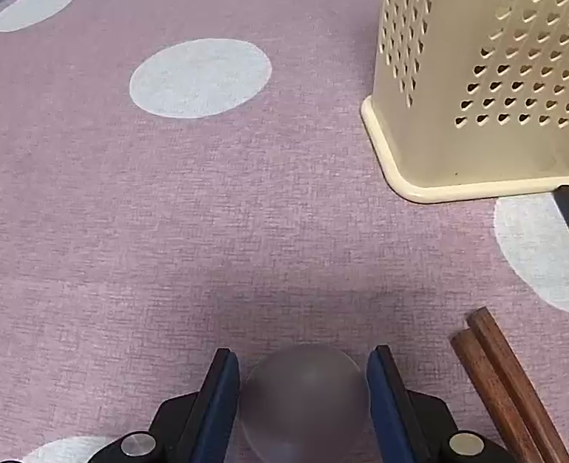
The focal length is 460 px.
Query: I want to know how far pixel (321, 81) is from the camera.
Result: 207 mm.
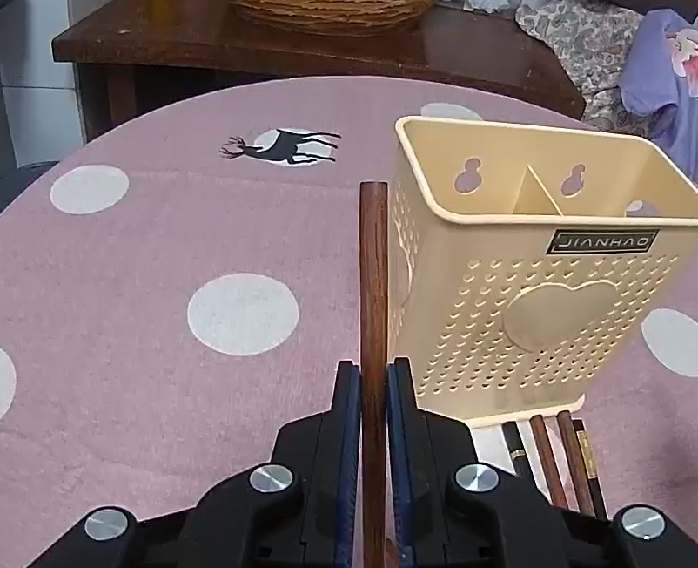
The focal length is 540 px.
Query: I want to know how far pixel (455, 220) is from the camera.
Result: 174 mm.
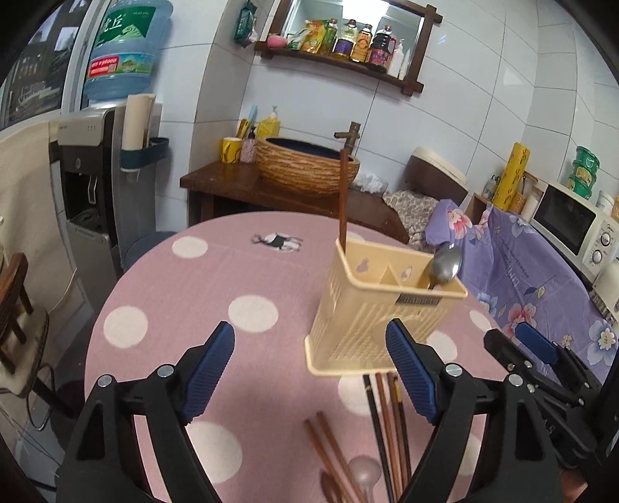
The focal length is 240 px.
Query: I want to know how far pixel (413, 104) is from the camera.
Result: 861 mm.
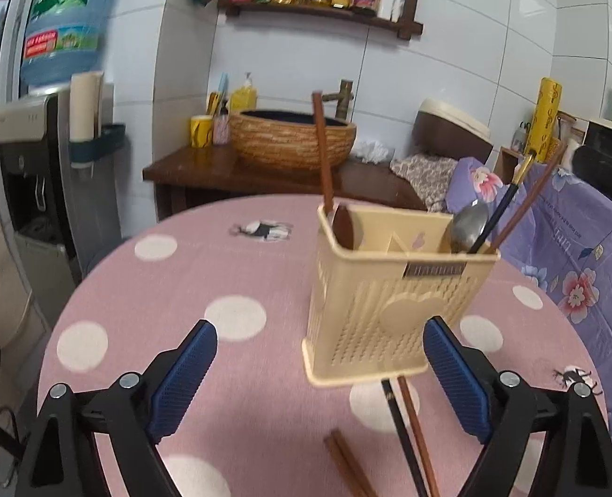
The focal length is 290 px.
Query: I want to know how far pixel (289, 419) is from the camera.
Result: 217 mm.
